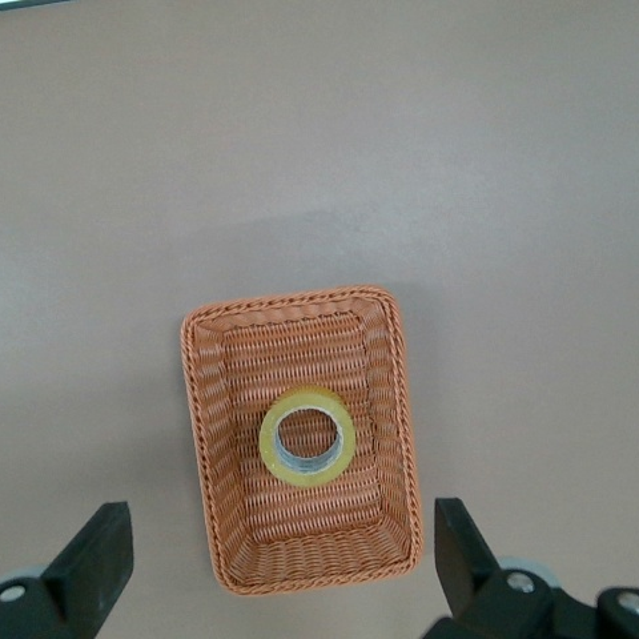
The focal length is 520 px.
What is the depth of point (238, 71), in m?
0.61
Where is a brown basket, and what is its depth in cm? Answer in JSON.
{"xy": [280, 538], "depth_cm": 65.3}
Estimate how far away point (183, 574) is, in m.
0.65
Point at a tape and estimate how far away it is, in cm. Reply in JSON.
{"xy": [301, 471], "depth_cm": 60.4}
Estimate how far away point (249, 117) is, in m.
0.61
